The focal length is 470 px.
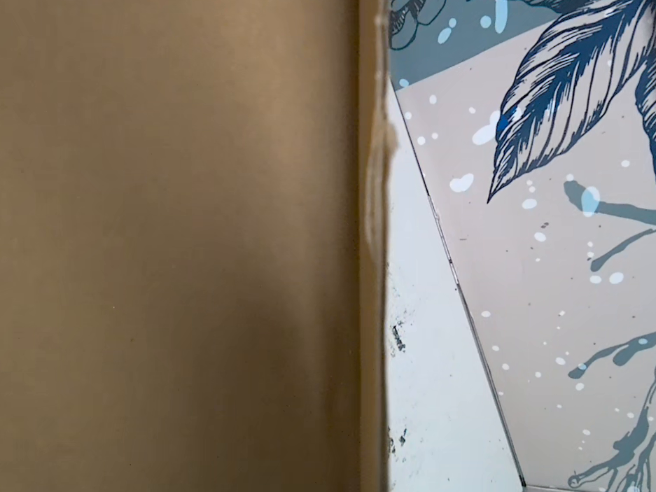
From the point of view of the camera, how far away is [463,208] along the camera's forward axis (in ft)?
1.751

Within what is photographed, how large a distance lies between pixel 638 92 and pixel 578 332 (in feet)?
0.835

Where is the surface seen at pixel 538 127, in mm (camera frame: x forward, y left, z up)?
(463, -213, 111)

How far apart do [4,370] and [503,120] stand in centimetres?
47.1

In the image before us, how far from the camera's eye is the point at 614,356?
0.516 m

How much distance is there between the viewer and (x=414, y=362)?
430 mm

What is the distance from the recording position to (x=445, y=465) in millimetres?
451

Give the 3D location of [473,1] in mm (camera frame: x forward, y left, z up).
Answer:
(447, -140, 215)

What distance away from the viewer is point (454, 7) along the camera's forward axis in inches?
17.99

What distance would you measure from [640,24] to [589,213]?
167 millimetres

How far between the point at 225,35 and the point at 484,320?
53.7 centimetres

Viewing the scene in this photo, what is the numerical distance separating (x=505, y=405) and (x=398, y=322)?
305 millimetres

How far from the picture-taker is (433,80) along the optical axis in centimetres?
49.4

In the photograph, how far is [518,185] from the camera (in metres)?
0.496

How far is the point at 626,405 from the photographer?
0.530 m

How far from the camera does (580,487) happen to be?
23.89 inches

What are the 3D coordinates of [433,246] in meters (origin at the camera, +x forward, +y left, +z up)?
(0.491, -0.113, -0.001)
